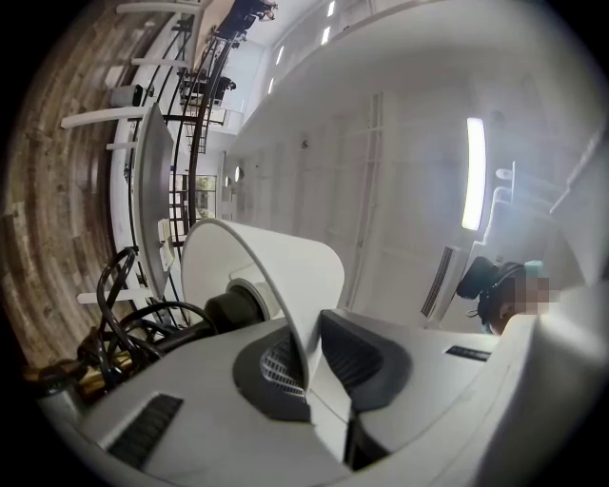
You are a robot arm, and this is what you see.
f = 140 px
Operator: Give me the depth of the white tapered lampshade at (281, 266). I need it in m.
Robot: Approximately 0.09 meters.
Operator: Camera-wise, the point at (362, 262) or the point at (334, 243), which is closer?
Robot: The point at (362, 262).
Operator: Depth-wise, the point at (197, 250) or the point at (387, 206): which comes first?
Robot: The point at (197, 250).
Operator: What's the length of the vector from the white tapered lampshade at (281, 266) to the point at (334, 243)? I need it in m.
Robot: Approximately 2.94 meters.
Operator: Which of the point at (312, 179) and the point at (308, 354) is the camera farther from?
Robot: The point at (312, 179).
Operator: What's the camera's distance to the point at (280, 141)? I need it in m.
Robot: Approximately 3.51 meters.
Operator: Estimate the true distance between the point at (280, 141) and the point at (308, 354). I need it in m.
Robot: Approximately 4.56 meters.
